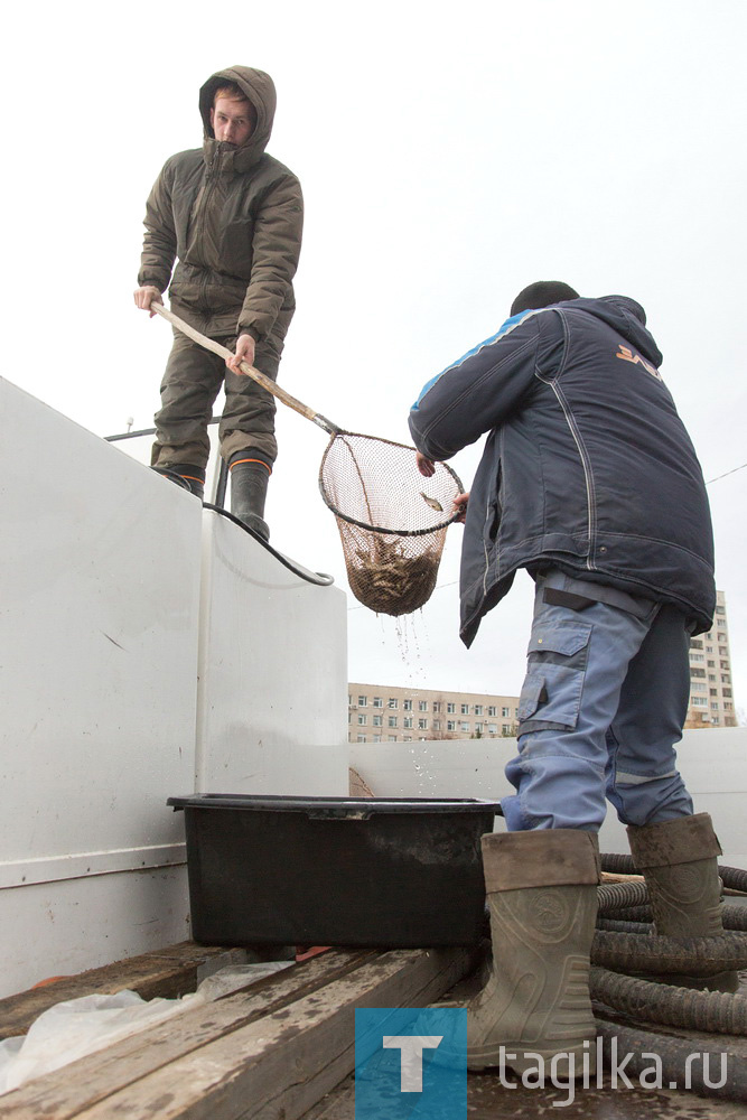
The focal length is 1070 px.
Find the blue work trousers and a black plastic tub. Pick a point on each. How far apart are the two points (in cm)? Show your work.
Blue work trousers: at (600, 715), depth ≈ 214.9 cm
Black plastic tub: at (335, 870), depth ≈ 220.2 cm
Offset in the image plane ≈ 62.7 cm
Depth offset = 220.2 - 214.9 = 5.3 cm
Straight-line distance = sqrt(offset in the image plane^2 + depth offset^2) = sqrt(62.7^2 + 5.3^2) = 62.9 cm
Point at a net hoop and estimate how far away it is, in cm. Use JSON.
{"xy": [381, 526], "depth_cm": 338.1}
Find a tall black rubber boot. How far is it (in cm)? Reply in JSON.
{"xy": [250, 491], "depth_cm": 336.2}
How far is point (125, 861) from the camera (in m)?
2.29
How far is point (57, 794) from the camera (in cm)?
212.1
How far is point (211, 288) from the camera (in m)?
3.66
